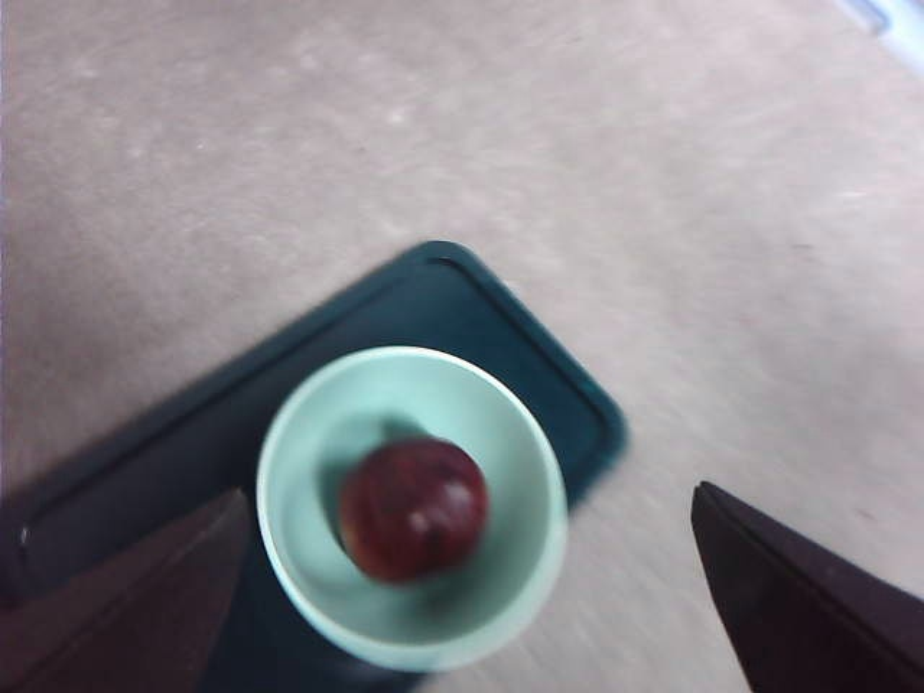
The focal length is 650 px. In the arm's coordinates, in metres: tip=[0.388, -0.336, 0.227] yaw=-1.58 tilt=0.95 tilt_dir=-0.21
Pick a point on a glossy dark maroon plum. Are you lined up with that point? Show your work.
Glossy dark maroon plum: at (415, 498)
Where the gripper would land if it went straight down: (361, 651)
Error right in the image ≈ 0.011 m
Error up in the image ≈ 0.048 m
Image right, in the arm's axes = (cos(yaw), sin(yaw)) = (cos(-1.58), sin(-1.58)) = (-0.009, -1.000)
Image up, in the arm's axes = (-sin(yaw), cos(yaw)) = (1.000, -0.009)
Move = error right · image right + error up · image up = 0.011 · (-0.009, -1.000) + 0.048 · (1.000, -0.009) = (0.048, -0.011) m
New position = tip + move = (0.388, -0.336) + (0.048, -0.011) = (0.436, -0.347) m
Distance to move = √(0.048² + (-0.011)²) = 0.049 m
Lined up (within 0.02 m)? 0.049 ≥ 0.02, so no
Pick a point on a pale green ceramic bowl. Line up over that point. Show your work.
Pale green ceramic bowl: at (370, 397)
Where the gripper would land if it went straight down: (361, 651)
Error right in the image ≈ -0.009 m
Error up in the image ≈ 0.100 m
Image right, in the arm's axes = (cos(yaw), sin(yaw)) = (cos(-1.58), sin(-1.58)) = (-0.009, -1.000)
Image up, in the arm's axes = (-sin(yaw), cos(yaw)) = (1.000, -0.009)
Move = error right · image right + error up · image up = -0.009 · (-0.009, -1.000) + 0.100 · (1.000, -0.009) = (0.100, 0.008) m
New position = tip + move = (0.388, -0.336) + (0.100, 0.008) = (0.488, -0.328) m
Distance to move = √(0.100² + 0.008²) = 0.100 m
Already lined up (within 0.02 m)? 0.100 ≥ 0.02, so no
